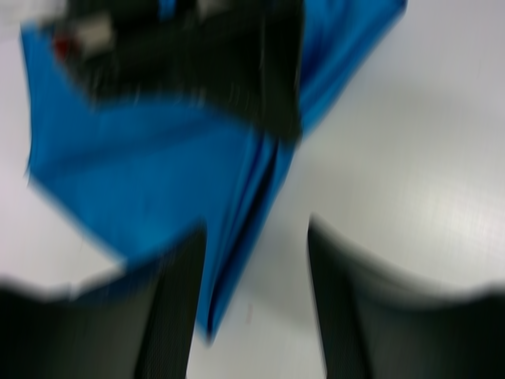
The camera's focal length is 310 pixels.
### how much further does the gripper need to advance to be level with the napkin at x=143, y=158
92 millimetres

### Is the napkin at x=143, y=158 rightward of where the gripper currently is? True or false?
false

